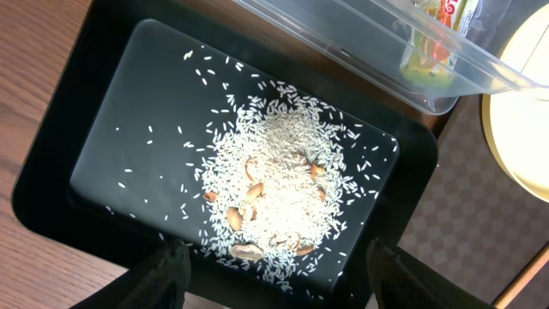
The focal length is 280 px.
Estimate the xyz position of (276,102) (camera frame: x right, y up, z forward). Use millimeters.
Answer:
(0, 44, 236)

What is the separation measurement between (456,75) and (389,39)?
4.8 cm

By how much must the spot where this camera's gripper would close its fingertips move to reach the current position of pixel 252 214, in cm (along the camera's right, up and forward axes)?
(-2.0, -1.7, 14.3)

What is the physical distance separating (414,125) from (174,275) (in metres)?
0.200

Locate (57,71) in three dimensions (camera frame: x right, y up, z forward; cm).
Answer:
(-17.7, 6.7, 22.3)

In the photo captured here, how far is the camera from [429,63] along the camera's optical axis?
178 millimetres

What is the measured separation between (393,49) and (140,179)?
218mm

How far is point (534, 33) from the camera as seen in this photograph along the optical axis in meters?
0.232

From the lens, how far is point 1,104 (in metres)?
0.221

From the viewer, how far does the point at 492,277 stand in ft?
0.877

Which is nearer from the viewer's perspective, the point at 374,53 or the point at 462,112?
the point at 374,53

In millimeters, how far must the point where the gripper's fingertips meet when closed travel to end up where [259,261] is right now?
163

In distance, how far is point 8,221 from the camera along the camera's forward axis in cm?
22.9

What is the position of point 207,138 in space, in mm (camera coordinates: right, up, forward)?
(-58, 14, 233)

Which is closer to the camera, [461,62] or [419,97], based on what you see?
[461,62]

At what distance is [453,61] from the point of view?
6.13 inches

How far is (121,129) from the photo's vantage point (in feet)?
0.744

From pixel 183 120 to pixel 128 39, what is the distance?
77 millimetres

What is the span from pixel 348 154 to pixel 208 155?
121 mm

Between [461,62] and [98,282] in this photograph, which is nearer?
[461,62]

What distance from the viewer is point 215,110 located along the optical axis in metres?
0.231

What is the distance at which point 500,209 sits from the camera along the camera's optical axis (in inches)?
10.30

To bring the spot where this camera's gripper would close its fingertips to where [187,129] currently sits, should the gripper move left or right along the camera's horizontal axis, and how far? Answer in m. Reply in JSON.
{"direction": "left", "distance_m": 0.073}

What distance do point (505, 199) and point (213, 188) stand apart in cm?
27.2

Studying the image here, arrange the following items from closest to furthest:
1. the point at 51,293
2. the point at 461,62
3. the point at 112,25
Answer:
1. the point at 461,62
2. the point at 112,25
3. the point at 51,293

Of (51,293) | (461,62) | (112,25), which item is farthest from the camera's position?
(51,293)

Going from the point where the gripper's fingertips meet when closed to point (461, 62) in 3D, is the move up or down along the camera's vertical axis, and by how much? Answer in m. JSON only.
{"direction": "up", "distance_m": 0.084}
